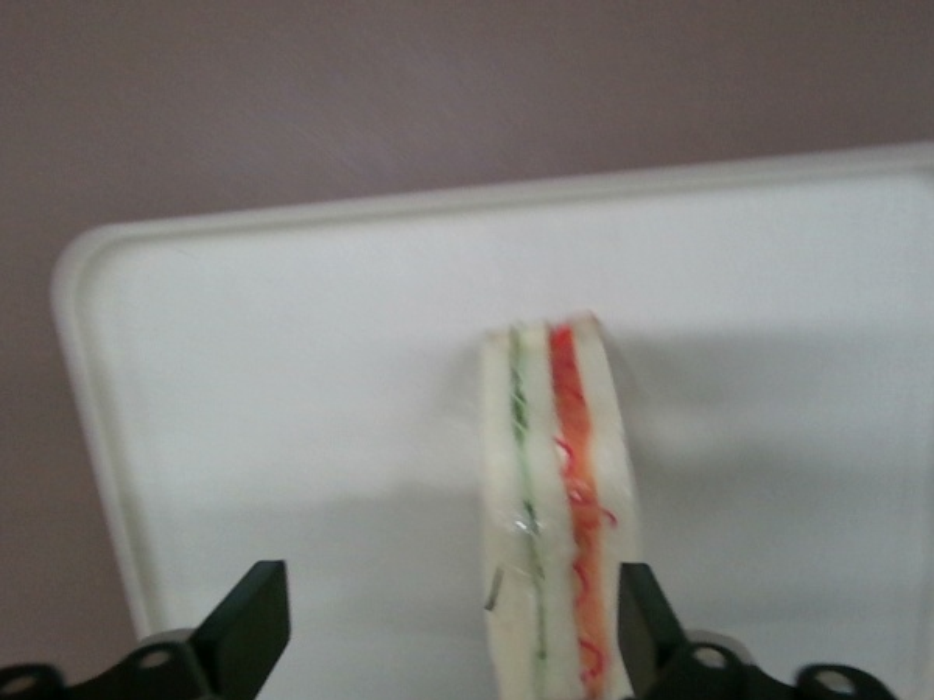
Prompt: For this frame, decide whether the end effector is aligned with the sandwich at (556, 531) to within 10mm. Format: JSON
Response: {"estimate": false}

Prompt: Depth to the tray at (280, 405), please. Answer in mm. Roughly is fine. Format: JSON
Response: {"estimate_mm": 265}

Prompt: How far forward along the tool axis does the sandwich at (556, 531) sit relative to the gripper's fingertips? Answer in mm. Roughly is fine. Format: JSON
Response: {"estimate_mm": 36}

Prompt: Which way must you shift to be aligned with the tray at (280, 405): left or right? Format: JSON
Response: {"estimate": "left"}

